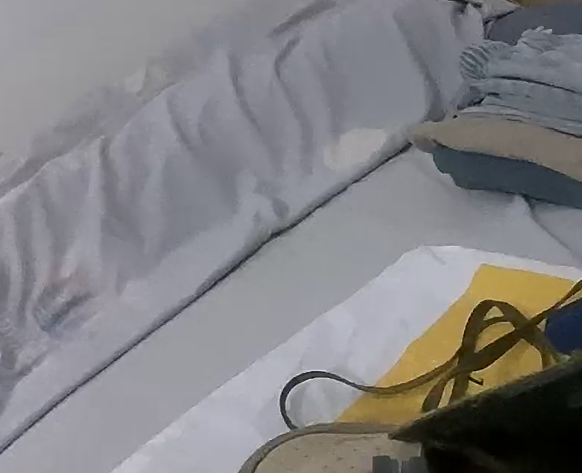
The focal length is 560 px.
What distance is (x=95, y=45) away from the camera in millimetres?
1252

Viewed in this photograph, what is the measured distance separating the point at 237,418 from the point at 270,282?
230mm

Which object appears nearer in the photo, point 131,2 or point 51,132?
point 51,132

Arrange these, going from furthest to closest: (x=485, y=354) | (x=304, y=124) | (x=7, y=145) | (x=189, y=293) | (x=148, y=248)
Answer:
(x=7, y=145) > (x=304, y=124) > (x=148, y=248) > (x=189, y=293) > (x=485, y=354)

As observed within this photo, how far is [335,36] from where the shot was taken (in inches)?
37.10

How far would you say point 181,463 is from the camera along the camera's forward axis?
11.73 inches

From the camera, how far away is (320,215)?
657 mm

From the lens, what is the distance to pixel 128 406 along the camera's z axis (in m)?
0.43

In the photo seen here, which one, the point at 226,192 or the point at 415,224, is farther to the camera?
the point at 226,192

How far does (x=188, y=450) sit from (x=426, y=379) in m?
0.14

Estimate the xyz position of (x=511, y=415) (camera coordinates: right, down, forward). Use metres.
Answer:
(0.061, 0.049, 0.140)

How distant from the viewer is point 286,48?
960 mm

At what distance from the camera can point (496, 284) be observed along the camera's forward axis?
1.045 feet

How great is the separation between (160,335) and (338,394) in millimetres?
273

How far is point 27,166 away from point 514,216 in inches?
34.07

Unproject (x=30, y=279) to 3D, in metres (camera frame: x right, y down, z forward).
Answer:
(-0.358, 0.044, 0.704)

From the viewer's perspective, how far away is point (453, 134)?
515 millimetres

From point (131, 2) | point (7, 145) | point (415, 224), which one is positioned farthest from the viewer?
point (131, 2)

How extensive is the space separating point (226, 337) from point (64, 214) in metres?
0.43

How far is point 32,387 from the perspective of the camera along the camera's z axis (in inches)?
21.34

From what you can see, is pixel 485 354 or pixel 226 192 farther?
pixel 226 192

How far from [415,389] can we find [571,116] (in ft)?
0.95

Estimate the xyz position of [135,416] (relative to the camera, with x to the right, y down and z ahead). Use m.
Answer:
(-0.126, 0.135, 0.411)
